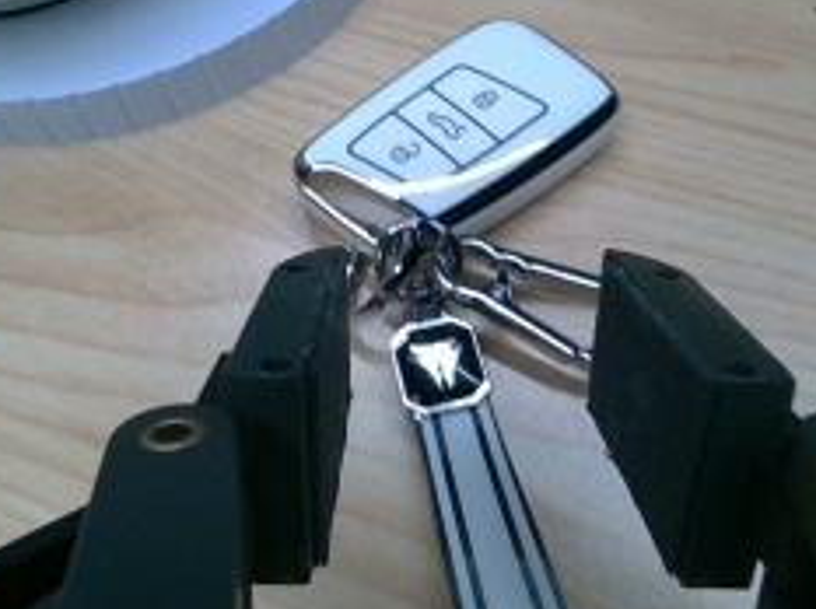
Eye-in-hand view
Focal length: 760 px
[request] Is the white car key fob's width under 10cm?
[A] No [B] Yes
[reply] [B] Yes
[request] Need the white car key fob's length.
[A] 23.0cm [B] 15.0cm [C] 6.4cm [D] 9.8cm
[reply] [C] 6.4cm
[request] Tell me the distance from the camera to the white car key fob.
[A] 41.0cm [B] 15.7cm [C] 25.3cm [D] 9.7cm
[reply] [B] 15.7cm
